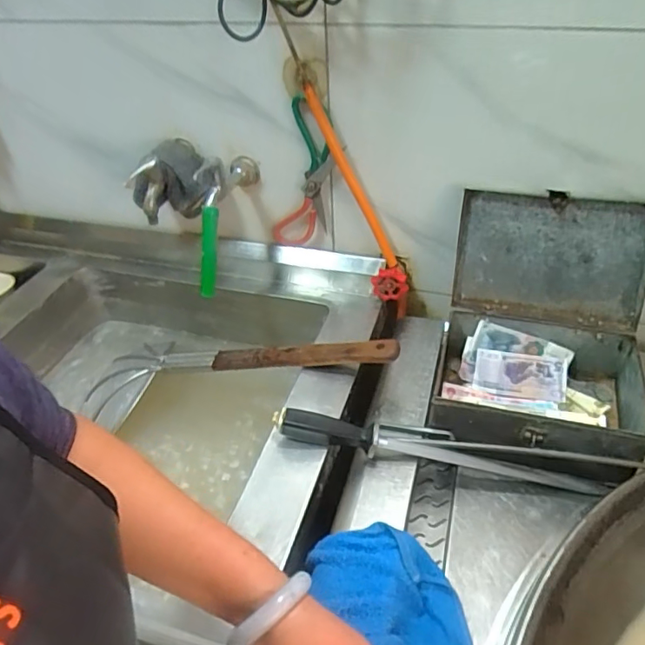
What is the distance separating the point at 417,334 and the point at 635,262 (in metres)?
0.290

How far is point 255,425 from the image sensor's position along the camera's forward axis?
816mm

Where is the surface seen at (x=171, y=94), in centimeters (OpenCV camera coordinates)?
(-17.6, -26.6, 61.8)

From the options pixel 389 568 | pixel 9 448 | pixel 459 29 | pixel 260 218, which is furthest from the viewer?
pixel 260 218

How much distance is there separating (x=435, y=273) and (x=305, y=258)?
19.4 centimetres

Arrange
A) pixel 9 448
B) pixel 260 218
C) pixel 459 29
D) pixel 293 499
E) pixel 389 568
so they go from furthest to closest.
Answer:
pixel 260 218, pixel 293 499, pixel 389 568, pixel 459 29, pixel 9 448

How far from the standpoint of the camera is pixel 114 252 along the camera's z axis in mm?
837

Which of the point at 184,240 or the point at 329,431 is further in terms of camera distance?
the point at 184,240

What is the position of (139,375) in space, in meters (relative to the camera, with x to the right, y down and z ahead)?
(-0.269, 0.077, 0.780)

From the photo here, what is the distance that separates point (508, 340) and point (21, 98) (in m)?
0.705

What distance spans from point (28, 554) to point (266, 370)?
673 mm

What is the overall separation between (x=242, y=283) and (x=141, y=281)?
160 mm

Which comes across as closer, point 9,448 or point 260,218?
point 9,448

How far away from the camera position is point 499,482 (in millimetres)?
657

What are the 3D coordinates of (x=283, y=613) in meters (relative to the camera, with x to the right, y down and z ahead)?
(-0.028, 0.207, 0.378)

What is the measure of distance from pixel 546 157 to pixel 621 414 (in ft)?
1.127

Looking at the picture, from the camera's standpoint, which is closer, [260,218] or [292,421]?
[292,421]

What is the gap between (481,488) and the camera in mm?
658

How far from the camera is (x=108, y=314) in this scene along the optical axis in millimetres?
899

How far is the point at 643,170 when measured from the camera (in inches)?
22.02

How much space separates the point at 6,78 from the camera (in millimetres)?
651

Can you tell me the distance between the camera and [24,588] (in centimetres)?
20.1

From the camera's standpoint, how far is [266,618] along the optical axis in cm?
37.4
